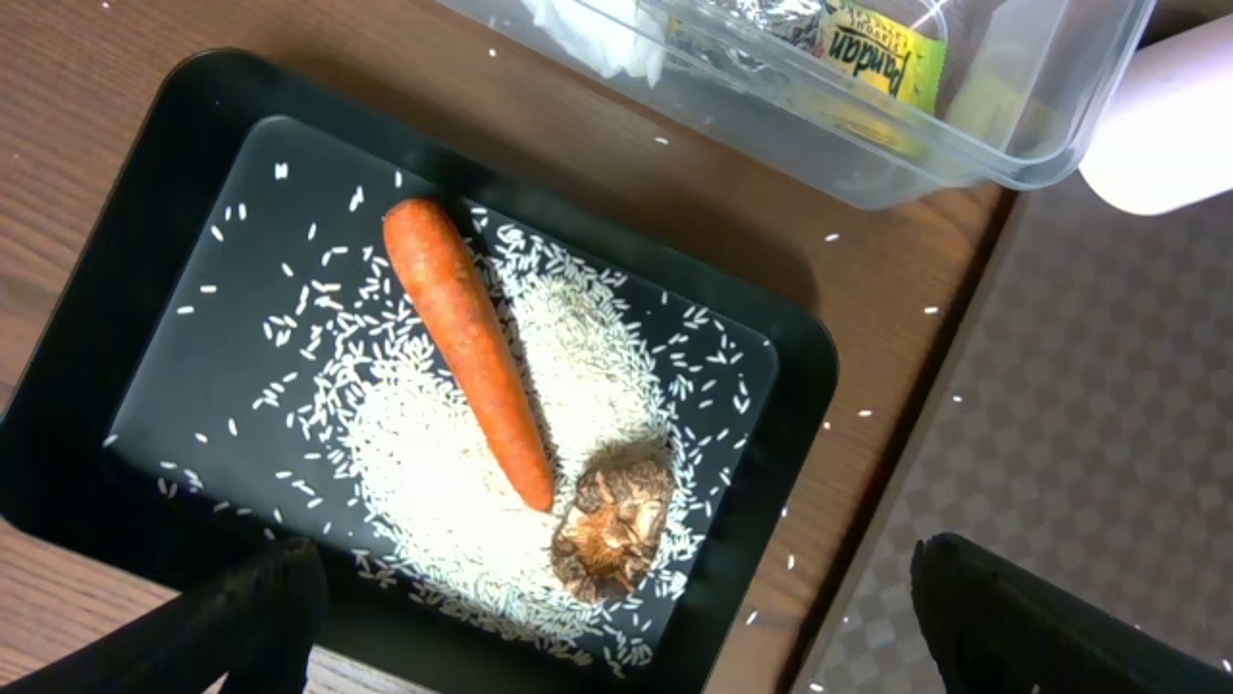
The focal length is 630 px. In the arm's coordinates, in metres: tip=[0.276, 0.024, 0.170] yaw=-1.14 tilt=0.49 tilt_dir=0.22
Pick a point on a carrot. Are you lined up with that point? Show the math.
Carrot: at (426, 247)
Spot straight below the gripper: (571, 433)
Offset right in the image ≈ -0.057 m
Offset up in the image ≈ 0.074 m
Image right, in the arm's axes = (cos(yaw), sin(yaw)) = (cos(-1.14), sin(-1.14)) = (0.418, -0.909)
Image up, in the arm's axes = (-sin(yaw), cos(yaw)) = (0.909, 0.418)
Move = offset right × image right + offset up × image up = -0.057 × (0.418, -0.909) + 0.074 × (0.909, 0.418) = (0.043, 0.083) m
New position = tip + move = (0.276, 0.024) + (0.043, 0.083) = (0.319, 0.107) m
Distance to move = √(0.043² + 0.083²) = 0.093 m
Lined up (within 0.02 m)? 0.093 ≥ 0.02, so no
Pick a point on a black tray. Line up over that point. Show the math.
Black tray: at (79, 498)
Spot straight below the gripper: (571, 433)
Offset right in the image ≈ -0.192 m
Offset up in the image ≈ -0.025 m
Image right, in the arm's axes = (cos(yaw), sin(yaw)) = (cos(-1.14), sin(-1.14)) = (0.418, -0.909)
Image up, in the arm's axes = (-sin(yaw), cos(yaw)) = (0.909, 0.418)
Move = offset right × image right + offset up × image up = -0.192 × (0.418, -0.909) + (-0.025) × (0.909, 0.418) = (-0.103, 0.164) m
New position = tip + move = (0.276, 0.024) + (-0.103, 0.164) = (0.173, 0.188) m
Distance to move = √((-0.103)² + 0.164²) = 0.194 m
Already lined up (within 0.02 m)? 0.194 ≥ 0.02, so no
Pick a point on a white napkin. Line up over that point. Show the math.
White napkin: at (613, 49)
Spot straight below the gripper: (571, 433)
Offset right in the image ≈ 0.012 m
Offset up in the image ≈ 0.154 m
Image right, in the arm's axes = (cos(yaw), sin(yaw)) = (cos(-1.14), sin(-1.14)) = (0.418, -0.909)
Image up, in the arm's axes = (-sin(yaw), cos(yaw)) = (0.909, 0.418)
Move = offset right × image right + offset up × image up = 0.012 × (0.418, -0.909) + 0.154 × (0.909, 0.418) = (0.145, 0.053) m
New position = tip + move = (0.276, 0.024) + (0.145, 0.053) = (0.421, 0.077) m
Distance to move = √(0.145² + 0.053²) = 0.154 m
Already lined up (within 0.02 m)? 0.154 ≥ 0.02, so no
